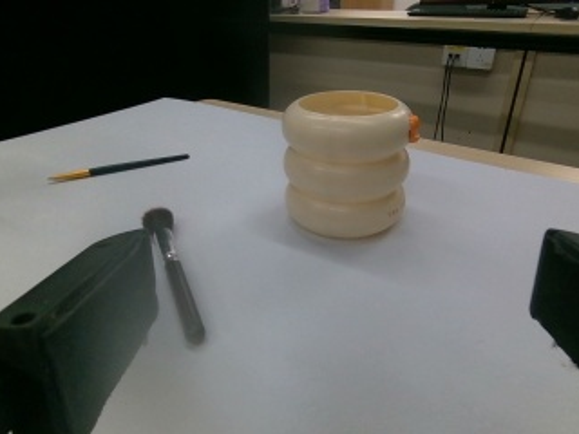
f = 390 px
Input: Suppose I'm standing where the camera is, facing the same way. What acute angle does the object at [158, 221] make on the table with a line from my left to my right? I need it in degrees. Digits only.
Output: 63
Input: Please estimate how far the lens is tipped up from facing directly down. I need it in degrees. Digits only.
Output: 59
